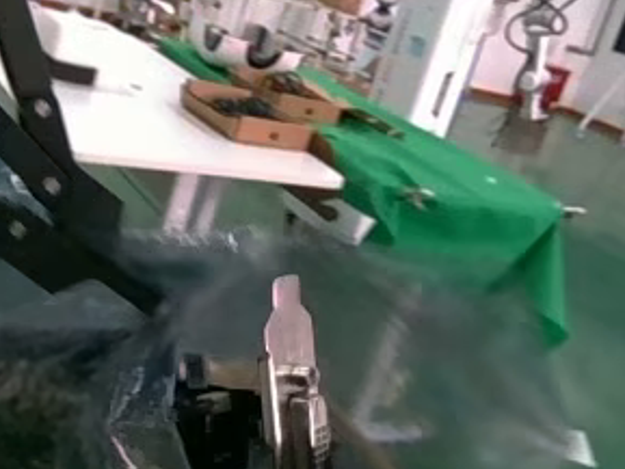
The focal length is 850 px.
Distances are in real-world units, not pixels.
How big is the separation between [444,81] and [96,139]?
199.0 cm

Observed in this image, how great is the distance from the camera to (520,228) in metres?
1.911

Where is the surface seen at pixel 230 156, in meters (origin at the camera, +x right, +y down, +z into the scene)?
(-0.153, -0.145, 1.557)

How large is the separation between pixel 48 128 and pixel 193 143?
133.7cm

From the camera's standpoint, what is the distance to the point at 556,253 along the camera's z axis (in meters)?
1.963

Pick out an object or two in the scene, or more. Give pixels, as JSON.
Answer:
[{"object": "bagged graphics card", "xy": [22, 441]}]

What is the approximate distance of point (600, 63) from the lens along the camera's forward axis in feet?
24.059

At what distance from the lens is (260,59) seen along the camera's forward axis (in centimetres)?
217.3

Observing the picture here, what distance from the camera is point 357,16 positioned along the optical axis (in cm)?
612.6

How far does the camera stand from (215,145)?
5.193 feet

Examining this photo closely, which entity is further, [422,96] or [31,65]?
[422,96]

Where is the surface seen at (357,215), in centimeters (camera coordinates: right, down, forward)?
(9.0, -4.2, 173.6)

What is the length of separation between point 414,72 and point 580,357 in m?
1.176

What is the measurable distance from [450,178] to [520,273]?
0.279 metres

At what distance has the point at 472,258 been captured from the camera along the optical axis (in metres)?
1.890

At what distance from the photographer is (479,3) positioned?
308.9 centimetres
